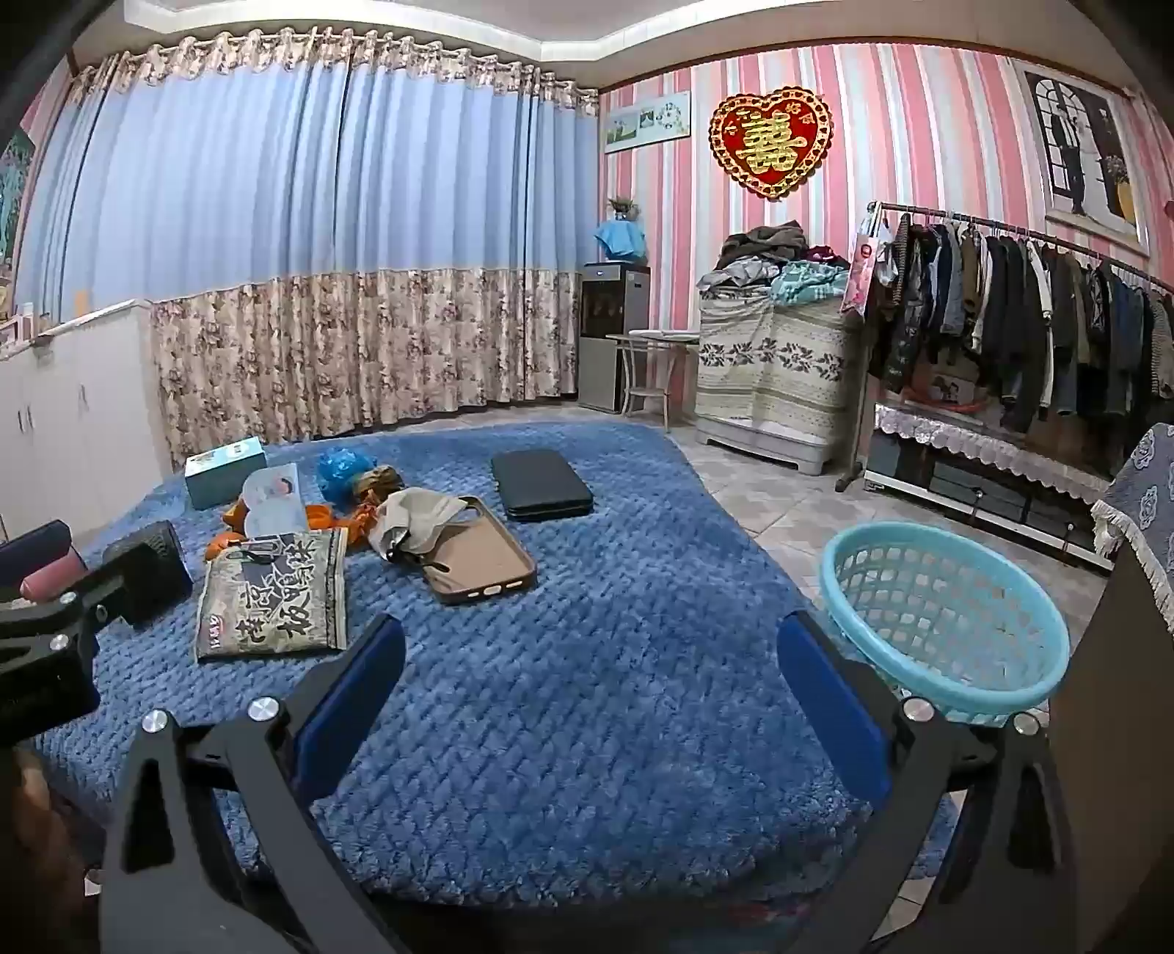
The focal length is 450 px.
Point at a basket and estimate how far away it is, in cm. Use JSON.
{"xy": [960, 630], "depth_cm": 33.3}
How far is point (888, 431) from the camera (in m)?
1.70
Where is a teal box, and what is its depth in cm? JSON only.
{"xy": [213, 475], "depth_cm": 37.9}
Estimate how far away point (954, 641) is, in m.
0.34
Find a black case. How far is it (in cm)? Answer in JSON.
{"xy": [540, 485], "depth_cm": 42.7}
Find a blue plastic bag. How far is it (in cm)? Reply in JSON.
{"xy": [340, 465], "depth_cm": 39.0}
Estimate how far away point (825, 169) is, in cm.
180.5
